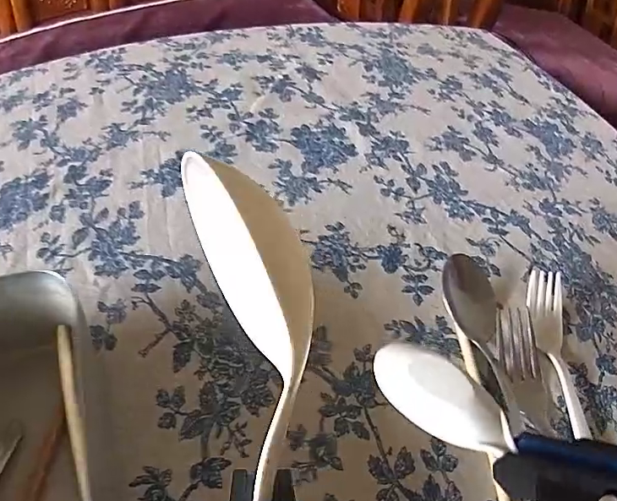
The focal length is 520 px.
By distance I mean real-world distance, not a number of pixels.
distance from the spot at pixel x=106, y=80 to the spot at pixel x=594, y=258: 46 cm
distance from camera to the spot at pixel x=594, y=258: 33 cm
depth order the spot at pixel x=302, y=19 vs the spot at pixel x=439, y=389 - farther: The spot at pixel x=302, y=19
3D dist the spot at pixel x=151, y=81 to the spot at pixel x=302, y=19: 56 cm
